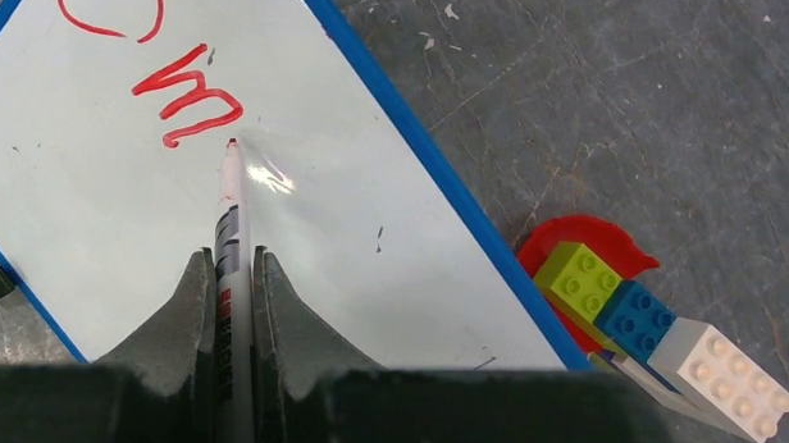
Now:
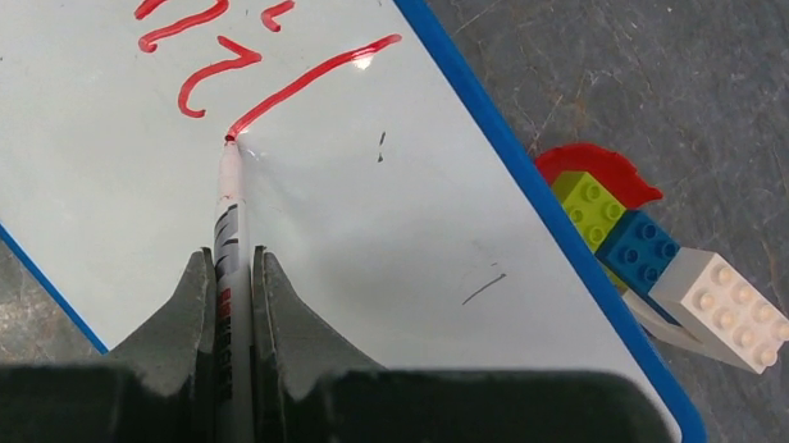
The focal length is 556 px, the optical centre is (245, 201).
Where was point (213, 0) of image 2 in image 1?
[229, 107]
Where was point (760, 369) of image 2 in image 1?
[761, 440]
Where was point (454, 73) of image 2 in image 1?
[442, 178]
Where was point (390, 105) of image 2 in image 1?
[387, 202]
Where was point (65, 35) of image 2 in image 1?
[98, 129]
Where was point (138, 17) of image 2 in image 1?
[163, 117]
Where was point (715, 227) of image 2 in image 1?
[716, 293]
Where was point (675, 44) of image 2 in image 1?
[667, 118]
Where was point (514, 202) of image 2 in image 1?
[501, 290]
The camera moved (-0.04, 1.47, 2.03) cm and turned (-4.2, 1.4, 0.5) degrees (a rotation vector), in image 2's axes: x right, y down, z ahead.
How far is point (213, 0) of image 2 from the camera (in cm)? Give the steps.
Same point in image 1: (229, 107)
Lens distortion: small
Without the rotation = (229, 107) rotated by (4.2, -1.4, -0.5) degrees = (214, 65)
Shift in y = 65 − 0 = 65 px
Pixels from centre = 65 − 201 = -136 px
Depth = (focal length × move down − pixels from centre × move ahead) ÷ shift = (556 × 1.47 − (-136) × 2.03) ÷ 65 = (817.32 − (-276.08)) ÷ 65 = 1093.4 ÷ 65 = 16.8 cm
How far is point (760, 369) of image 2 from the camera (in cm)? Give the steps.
Same point in image 1: (761, 440)
Lens distortion: small
Without the rotation = (761, 440) rotated by (4.2, -1.4, -0.5) degrees = (725, 384)
Shift in x = 725 − 760 = -35 px
Pixels from centre = 725 − 245 = 480 px
Depth = (focal length × move right − pixels from centre × move ahead) ÷ shift = (556 × (-0.04) − 480 × 2.03) ÷ (-35) = (-22.24 − 974.4) ÷ (-35) = -996.64 ÷ (-35) = 28.5 cm
